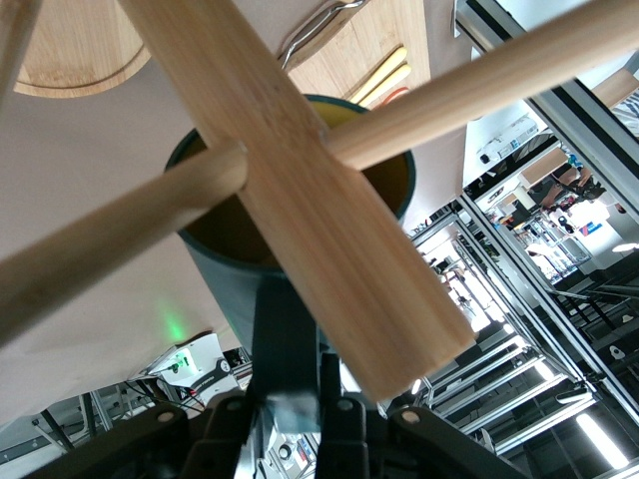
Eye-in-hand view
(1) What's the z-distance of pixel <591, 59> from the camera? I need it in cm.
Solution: 7.8 cm
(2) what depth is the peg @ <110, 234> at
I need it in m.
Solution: 0.092 m
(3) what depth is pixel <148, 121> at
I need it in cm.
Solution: 37.0 cm
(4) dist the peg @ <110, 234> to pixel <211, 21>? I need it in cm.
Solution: 7.1 cm
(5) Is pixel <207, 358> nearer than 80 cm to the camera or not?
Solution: no
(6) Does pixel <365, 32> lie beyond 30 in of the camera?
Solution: no
